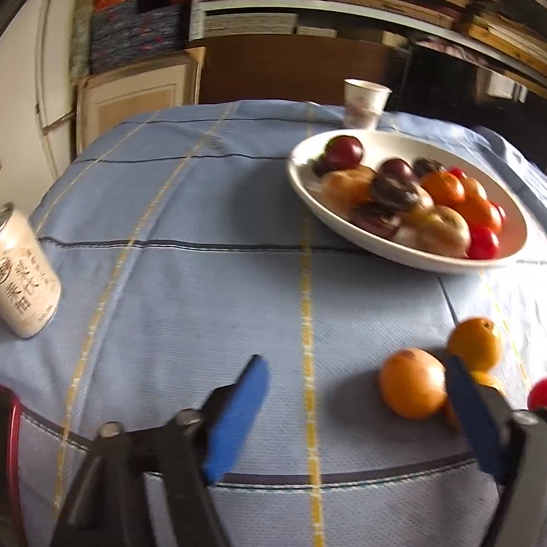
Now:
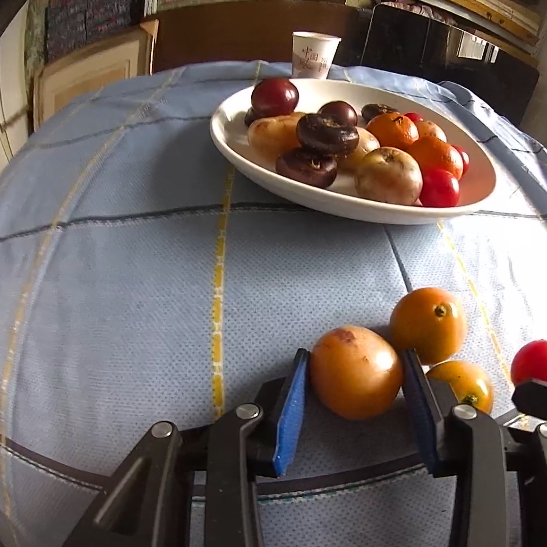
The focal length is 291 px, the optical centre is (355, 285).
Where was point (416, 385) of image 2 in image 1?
[470, 393]
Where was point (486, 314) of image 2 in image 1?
[515, 348]
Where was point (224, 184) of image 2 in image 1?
[302, 227]
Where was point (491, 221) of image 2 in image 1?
[521, 268]
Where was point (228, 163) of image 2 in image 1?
[306, 208]
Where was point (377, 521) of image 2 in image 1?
[431, 505]
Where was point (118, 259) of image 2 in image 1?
[208, 283]
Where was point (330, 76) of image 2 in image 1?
[379, 125]
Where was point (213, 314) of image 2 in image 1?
[304, 338]
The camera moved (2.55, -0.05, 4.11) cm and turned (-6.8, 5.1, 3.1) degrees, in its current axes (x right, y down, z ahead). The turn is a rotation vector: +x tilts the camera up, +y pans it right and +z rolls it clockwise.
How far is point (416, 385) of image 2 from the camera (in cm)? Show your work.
Match in image 1: (470, 393)
Lens distortion: too large to triangulate
Estimated depth: about 9.6 cm
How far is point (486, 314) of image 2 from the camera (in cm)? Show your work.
Match in image 1: (515, 348)
Lens distortion: too large to triangulate
Estimated depth: about 17.7 cm
